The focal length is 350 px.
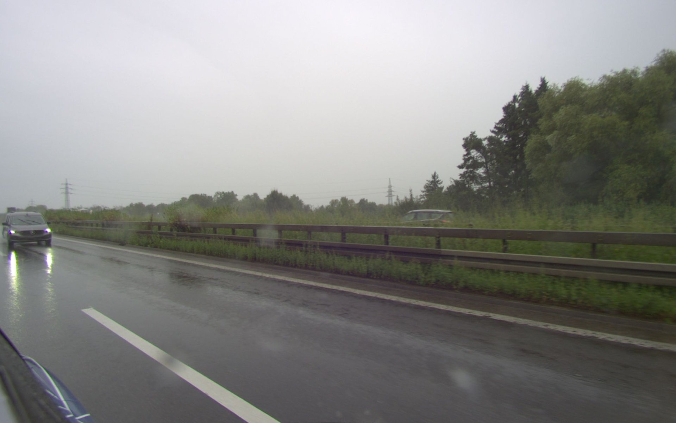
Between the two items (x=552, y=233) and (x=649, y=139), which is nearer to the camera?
(x=552, y=233)

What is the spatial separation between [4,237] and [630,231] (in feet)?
89.6

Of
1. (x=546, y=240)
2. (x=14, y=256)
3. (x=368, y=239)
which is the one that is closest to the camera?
(x=546, y=240)

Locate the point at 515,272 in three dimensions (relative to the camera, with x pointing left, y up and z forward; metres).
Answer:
(-3.18, -1.04, 6.10)

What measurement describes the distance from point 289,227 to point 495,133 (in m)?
47.3

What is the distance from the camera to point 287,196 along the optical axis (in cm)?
4902

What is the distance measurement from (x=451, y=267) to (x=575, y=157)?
28889 mm

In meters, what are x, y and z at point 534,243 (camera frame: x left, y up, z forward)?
(-3.88, -0.62, 6.75)

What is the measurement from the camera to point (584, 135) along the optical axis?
28.4m

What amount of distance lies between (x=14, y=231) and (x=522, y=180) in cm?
5137

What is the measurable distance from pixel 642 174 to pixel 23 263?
41.6 metres

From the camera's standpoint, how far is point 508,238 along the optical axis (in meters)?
6.58

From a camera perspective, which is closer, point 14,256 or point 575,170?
point 14,256

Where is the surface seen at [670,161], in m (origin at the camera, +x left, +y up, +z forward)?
(-23.72, 3.31, 24.67)

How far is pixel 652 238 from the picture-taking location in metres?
5.09

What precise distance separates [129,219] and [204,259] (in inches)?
477

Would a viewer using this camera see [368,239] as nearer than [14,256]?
Yes

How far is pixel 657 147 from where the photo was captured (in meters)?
25.1

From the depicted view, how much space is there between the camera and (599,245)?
5.99 meters

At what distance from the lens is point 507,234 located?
643 cm

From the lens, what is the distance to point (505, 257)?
6235 mm

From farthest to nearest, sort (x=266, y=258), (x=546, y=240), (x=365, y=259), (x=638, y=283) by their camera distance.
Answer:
(x=266, y=258) > (x=365, y=259) > (x=546, y=240) > (x=638, y=283)

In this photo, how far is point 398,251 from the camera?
768cm
